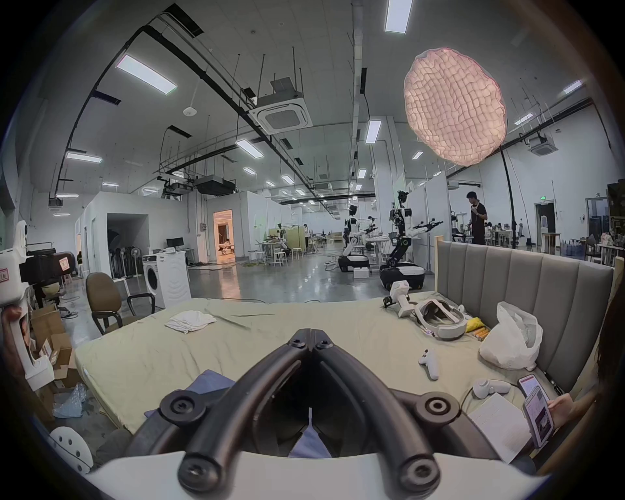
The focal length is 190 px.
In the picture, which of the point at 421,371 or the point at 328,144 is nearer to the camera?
the point at 421,371

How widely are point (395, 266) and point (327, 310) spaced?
6.684 ft

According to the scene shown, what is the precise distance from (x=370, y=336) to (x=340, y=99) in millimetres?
6291

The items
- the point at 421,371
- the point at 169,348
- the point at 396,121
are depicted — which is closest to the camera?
the point at 421,371

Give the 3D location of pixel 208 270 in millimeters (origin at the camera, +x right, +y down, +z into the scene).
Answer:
(-3486, 694, 5546)

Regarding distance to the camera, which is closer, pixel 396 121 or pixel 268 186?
pixel 396 121

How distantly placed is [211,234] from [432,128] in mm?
8198

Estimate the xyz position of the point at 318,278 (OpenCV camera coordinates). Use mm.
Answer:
(126, 611, 3921)

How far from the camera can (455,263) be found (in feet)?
2.766

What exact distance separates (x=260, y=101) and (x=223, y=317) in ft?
11.686

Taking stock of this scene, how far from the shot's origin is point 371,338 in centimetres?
70.3

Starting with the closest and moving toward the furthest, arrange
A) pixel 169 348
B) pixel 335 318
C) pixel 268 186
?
pixel 169 348 < pixel 335 318 < pixel 268 186

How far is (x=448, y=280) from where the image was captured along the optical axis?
0.913 metres

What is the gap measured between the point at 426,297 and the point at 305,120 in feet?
12.090

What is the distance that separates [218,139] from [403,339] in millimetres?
7913

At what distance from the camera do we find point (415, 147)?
635.9cm

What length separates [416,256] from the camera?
3.832 m

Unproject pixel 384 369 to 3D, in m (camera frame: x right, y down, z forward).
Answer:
(0.237, 0.394, 0.499)

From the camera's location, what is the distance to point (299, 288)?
330.4 centimetres

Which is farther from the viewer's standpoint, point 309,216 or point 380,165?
point 309,216

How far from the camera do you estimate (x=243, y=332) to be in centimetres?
81.1

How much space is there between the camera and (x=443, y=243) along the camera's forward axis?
3.204ft

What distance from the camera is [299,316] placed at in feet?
3.283
